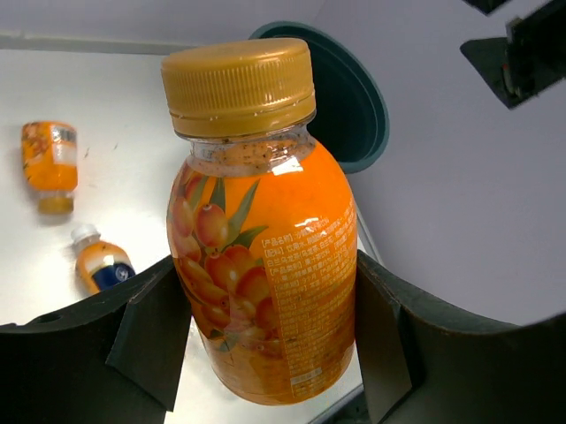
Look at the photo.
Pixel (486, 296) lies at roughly 24 inches from the camera.
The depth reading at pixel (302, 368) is 5 inches.
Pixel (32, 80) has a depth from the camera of 20 inches.
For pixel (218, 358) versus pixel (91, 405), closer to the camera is pixel (91, 405).
